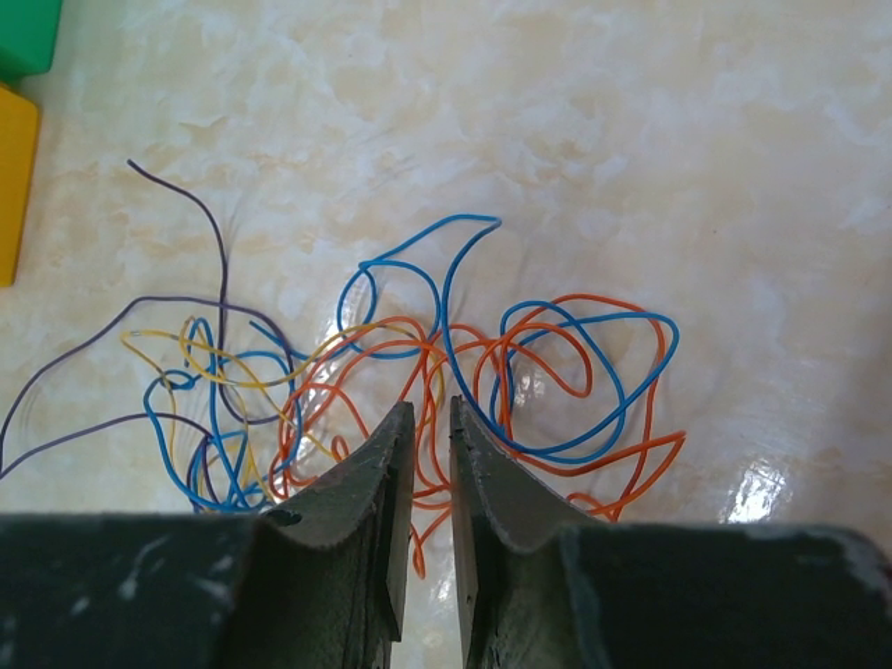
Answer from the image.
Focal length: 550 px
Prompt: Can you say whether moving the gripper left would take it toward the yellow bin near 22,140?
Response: Yep

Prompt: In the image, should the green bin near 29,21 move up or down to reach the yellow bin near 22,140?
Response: Down

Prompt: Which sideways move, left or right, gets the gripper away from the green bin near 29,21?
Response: Right

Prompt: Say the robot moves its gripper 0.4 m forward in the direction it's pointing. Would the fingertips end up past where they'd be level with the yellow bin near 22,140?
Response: Yep

